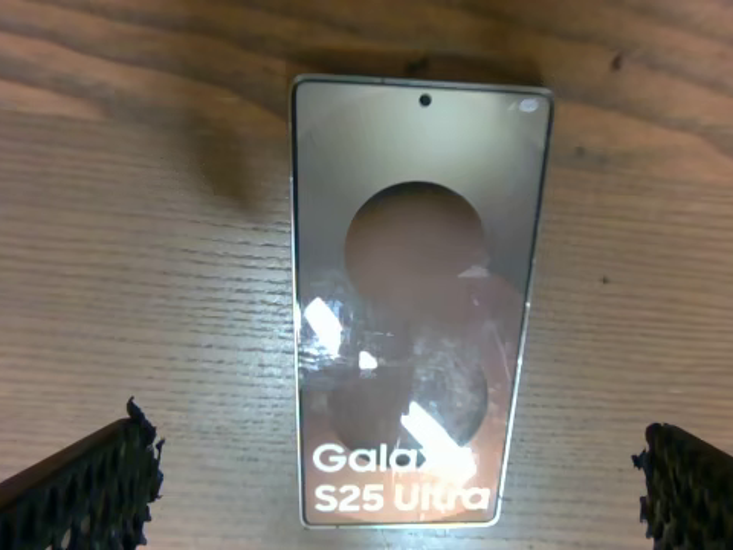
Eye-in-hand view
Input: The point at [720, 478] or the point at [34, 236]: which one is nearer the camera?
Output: point at [720, 478]
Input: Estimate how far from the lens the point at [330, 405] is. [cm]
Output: 17.5
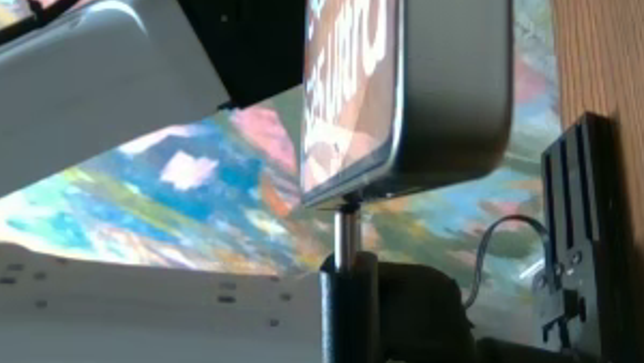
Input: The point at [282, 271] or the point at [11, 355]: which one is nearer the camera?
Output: point at [11, 355]
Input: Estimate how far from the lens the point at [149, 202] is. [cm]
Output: 141.8
